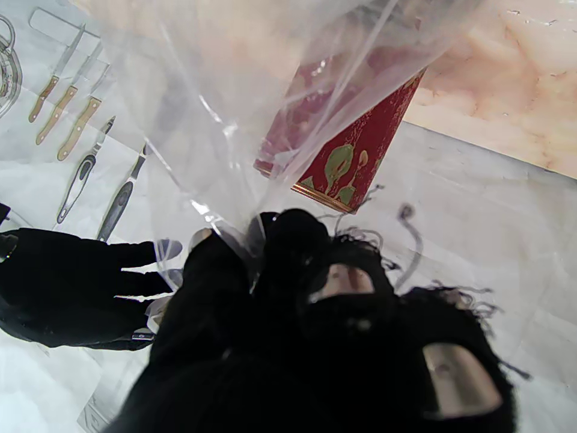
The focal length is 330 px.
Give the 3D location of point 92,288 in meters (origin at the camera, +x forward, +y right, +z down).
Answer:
(0.263, -0.152, 0.056)

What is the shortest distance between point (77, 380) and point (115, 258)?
1.418 feet

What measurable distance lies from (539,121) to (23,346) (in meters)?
0.878

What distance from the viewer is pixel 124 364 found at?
1.822 feet

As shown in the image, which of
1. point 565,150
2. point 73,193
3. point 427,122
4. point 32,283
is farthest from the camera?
point 73,193

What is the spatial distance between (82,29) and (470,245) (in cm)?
94.5

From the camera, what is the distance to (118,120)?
0.669 metres

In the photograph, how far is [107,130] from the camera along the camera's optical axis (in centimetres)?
67.5

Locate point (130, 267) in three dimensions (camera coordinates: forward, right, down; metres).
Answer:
(0.303, -0.141, 0.046)

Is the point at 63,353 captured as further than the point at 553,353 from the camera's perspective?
Yes

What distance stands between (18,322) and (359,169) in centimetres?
26.6

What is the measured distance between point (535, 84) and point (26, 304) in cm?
43.6

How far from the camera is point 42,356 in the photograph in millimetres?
609

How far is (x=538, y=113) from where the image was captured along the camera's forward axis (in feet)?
1.032

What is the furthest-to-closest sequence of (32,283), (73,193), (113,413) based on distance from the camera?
(73,193), (113,413), (32,283)

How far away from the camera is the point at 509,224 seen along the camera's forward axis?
1.393ft

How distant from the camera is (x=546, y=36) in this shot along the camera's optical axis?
0.732 feet

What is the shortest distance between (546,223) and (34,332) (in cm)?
55.2

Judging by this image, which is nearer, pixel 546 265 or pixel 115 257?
pixel 115 257

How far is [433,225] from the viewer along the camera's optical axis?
1.489 feet

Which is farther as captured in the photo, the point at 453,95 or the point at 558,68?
the point at 453,95

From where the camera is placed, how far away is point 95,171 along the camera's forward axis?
661 millimetres

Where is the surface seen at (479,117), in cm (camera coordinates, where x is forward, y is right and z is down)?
(38.0, 22.8, -11.8)
